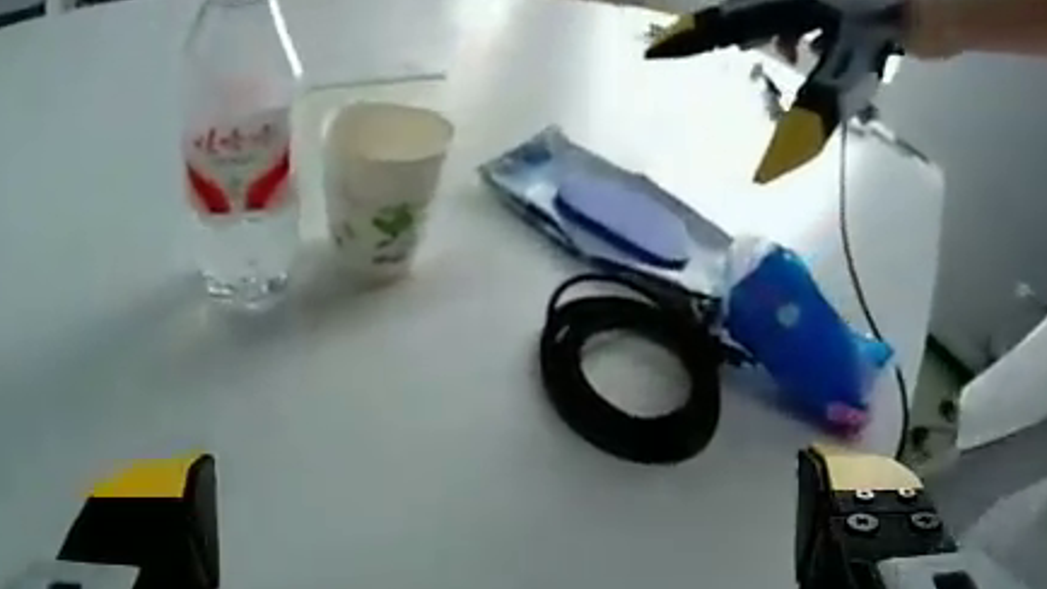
Input: How much does the cup measure along its longest side?
Output: ~3.8 inches
Input: Estimate depth: the blue pouch seen at <823, 365>.
Output: ~9.9 inches
Input: Please compute the straight-line distance between the cup seen at <379, 141> and the blue pouch seen at <823, 365>.
Output: ~11.6 inches
